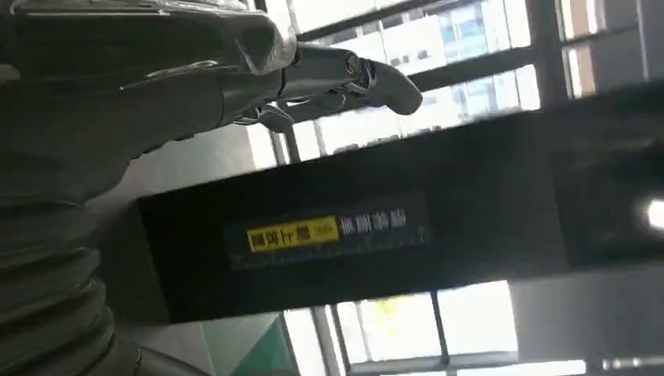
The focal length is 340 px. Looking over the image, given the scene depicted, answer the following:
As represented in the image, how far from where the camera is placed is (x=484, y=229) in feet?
0.942

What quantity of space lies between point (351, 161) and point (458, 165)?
9.2 centimetres

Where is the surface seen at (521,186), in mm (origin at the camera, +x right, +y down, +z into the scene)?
(153, -3, 278)

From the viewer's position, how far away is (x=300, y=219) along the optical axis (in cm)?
32.0

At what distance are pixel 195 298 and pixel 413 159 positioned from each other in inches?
10.57

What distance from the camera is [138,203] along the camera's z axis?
1.181 ft

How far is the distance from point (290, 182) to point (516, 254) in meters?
0.210

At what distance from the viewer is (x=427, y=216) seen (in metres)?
0.295

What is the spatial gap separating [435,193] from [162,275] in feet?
0.977

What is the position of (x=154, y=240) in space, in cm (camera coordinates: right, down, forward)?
(-19.7, 5.4, 35.9)

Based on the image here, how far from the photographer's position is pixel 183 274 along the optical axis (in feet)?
1.167

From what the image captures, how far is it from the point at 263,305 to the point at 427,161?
0.214 metres

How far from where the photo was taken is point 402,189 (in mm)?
296

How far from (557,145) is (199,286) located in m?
0.362

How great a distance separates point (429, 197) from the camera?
292mm

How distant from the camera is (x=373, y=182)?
301 millimetres

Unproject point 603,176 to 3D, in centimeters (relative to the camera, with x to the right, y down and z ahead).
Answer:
(21.4, -1.1, 26.8)

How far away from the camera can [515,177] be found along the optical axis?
0.911 feet
